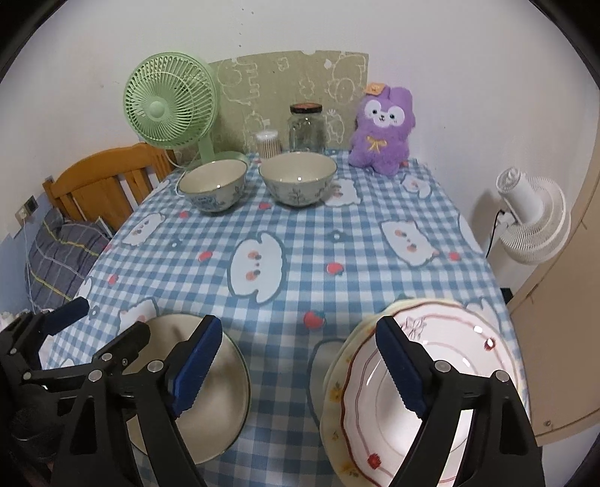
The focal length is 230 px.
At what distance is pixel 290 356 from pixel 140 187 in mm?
780

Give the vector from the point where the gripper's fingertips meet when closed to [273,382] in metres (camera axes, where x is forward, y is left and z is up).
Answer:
(0.072, 0.025, -0.085)

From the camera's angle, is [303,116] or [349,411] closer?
[349,411]

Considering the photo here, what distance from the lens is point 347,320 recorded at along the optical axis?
0.244 meters

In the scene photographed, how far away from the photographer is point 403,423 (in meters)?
0.142

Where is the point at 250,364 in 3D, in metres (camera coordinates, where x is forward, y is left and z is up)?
(0.214, 0.048, -0.109)

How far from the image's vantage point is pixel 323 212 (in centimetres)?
37.9

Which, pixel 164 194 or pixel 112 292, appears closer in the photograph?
pixel 112 292

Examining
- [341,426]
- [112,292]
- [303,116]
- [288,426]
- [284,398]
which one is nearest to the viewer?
[341,426]

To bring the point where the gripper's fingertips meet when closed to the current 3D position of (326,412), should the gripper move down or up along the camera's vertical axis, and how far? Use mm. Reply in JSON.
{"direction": "down", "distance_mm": 81}

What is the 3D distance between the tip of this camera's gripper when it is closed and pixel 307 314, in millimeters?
127

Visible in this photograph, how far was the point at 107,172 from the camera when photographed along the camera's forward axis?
0.594 meters

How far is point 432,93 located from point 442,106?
0.152ft

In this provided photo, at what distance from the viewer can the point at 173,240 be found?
35.4 centimetres

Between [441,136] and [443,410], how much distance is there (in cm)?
67.2

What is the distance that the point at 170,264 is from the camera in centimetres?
31.7

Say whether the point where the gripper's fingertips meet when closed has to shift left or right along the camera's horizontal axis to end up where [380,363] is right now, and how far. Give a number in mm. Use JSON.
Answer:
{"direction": "right", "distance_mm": 66}

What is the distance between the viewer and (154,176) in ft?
2.113

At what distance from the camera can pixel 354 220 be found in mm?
362

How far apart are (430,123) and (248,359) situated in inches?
25.87

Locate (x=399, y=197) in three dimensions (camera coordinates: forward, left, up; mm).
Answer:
(409, -197, 117)

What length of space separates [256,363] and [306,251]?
166mm

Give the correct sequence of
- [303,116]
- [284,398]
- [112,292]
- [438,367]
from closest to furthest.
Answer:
[438,367], [284,398], [112,292], [303,116]

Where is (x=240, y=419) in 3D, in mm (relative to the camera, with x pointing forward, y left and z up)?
(121, 38, -107)

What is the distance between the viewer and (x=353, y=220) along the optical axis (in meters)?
0.361

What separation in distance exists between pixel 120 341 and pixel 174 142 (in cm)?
42.2

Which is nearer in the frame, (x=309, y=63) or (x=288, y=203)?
(x=288, y=203)
